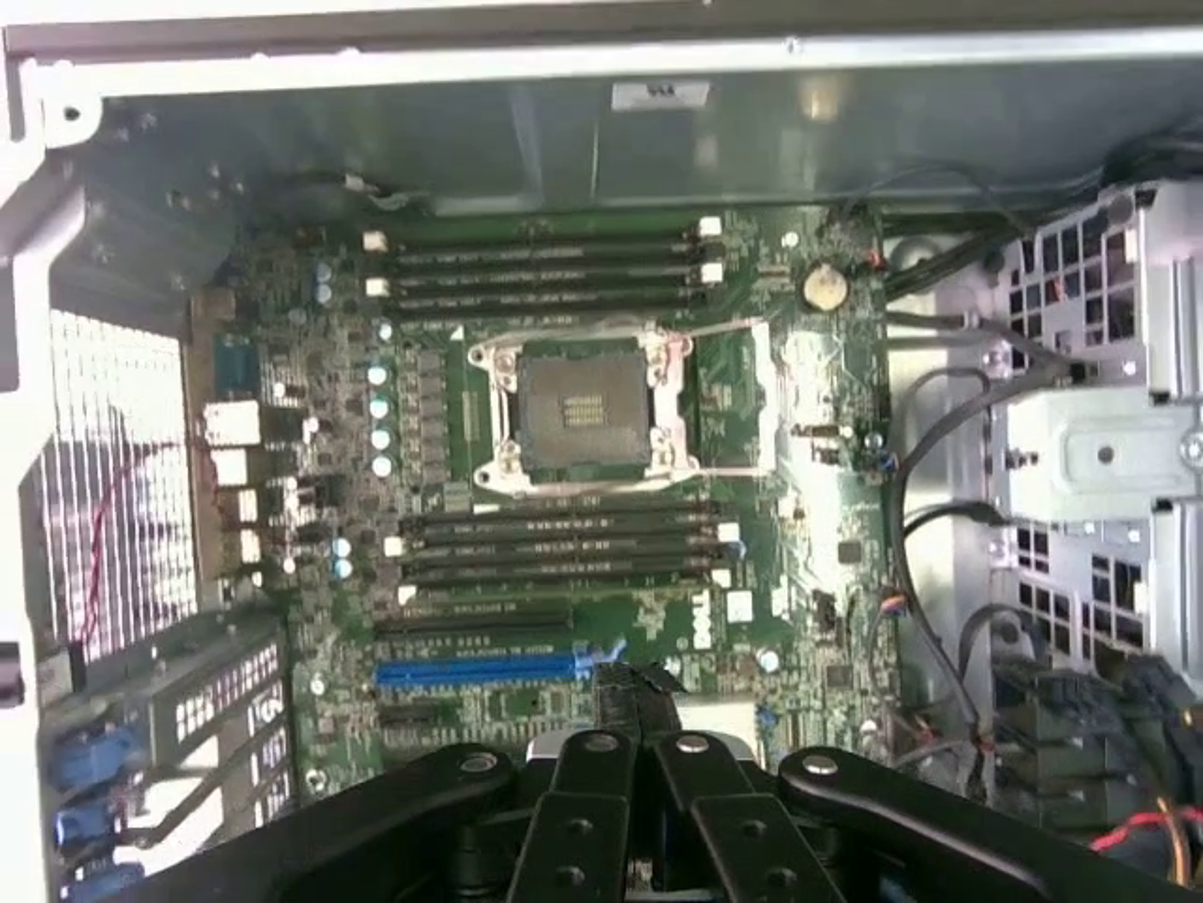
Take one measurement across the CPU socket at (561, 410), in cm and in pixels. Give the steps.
Actual span ≈ 8.5 cm
Endpoints: (492, 414), (678, 405)
Span in pixels = √((678 − 492)² + (414 − 405)²) = 186 px
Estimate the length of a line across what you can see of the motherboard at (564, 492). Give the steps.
Actual span ≈ 29.7 cm
Endpoints: (229, 516), (889, 469)
Span in pixels = √((889 − 229)² + (516 − 469)²) = 662 px
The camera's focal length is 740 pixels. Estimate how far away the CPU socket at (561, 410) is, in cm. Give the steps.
Distance = focal length × actual span ÷ span in pixels = 740 × 8.5 ÷ 186 = 33.8 cm
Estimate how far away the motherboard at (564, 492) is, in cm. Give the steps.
Distance = focal length × actual span ÷ span in pixels = 740 × 29.7 ÷ 662 = 33.2 cm
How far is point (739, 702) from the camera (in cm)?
34.4
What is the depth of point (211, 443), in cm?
30.8
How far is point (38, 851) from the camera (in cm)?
19.4
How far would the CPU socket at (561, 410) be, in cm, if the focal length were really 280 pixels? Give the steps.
Distance = focal length × actual span ÷ span in pixels = 280 × 8.5 ÷ 186 = 12.8 cm
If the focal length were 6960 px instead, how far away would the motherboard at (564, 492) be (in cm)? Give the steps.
Distance = focal length × actual span ÷ span in pixels = 6960 × 29.7 ÷ 662 = 312.3 cm
